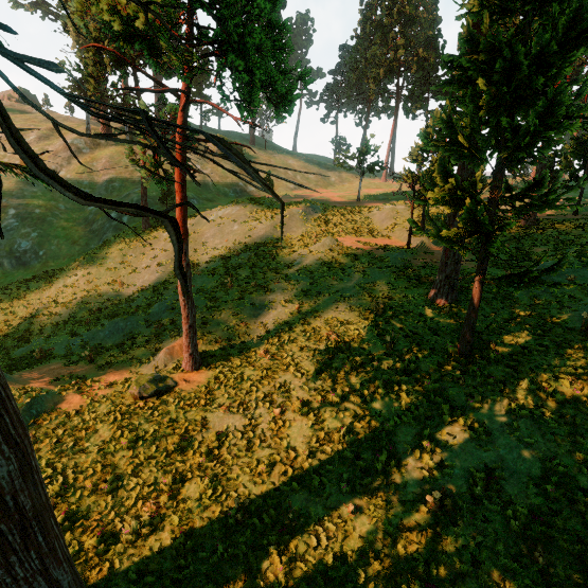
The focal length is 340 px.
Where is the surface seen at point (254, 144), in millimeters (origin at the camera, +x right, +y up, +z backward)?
(-7740, 29737, -69187)

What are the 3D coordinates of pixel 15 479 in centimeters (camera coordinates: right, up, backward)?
(-478, -319, -580)

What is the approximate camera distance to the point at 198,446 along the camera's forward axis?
12.4m

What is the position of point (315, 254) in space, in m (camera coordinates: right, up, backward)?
(1.48, 2.65, -23.33)

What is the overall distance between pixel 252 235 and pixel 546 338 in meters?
22.1

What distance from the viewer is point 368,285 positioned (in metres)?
19.7

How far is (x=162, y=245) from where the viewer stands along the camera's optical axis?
31.0 m

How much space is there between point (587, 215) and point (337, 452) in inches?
1319

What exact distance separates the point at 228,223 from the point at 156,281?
27.7ft

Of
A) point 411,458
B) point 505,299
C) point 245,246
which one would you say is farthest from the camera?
point 245,246

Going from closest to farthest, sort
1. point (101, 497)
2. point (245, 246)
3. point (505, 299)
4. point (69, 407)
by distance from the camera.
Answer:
point (101, 497), point (69, 407), point (505, 299), point (245, 246)

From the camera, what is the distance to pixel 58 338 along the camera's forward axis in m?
21.7

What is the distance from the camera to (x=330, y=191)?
5509 cm

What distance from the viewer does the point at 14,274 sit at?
3208cm

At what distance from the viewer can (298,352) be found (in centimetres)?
1601

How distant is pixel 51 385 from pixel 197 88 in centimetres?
6546

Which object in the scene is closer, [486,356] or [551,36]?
[551,36]

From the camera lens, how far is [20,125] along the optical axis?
176 ft

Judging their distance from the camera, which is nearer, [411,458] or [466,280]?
[411,458]

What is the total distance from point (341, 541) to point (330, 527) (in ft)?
1.47

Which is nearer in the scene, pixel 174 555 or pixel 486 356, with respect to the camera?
pixel 174 555

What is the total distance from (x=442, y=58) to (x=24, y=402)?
63.2 feet

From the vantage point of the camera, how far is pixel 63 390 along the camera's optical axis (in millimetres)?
15383
